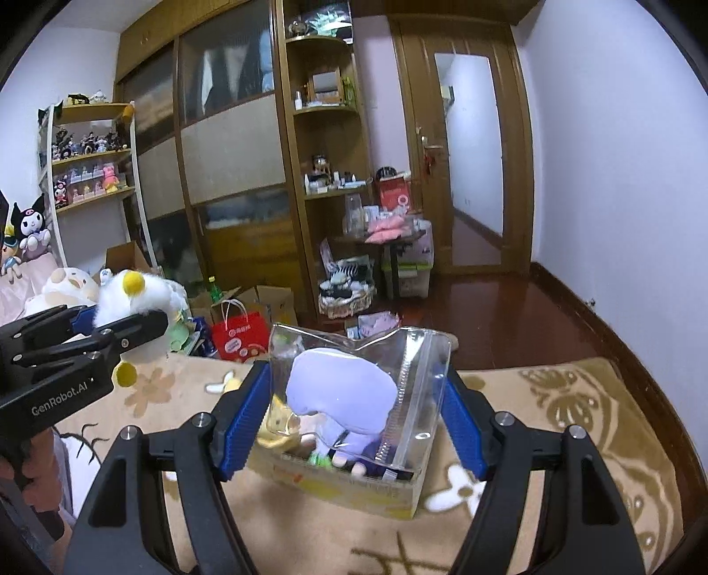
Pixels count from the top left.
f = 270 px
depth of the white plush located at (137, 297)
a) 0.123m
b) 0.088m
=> a
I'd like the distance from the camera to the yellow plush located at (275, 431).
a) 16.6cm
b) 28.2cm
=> b
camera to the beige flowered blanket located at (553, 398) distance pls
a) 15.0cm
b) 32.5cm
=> b
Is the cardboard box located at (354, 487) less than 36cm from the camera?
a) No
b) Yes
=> b
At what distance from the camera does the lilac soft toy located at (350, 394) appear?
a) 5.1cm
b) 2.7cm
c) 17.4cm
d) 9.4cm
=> d
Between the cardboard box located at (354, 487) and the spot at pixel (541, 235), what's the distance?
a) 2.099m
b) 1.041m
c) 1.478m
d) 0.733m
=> a
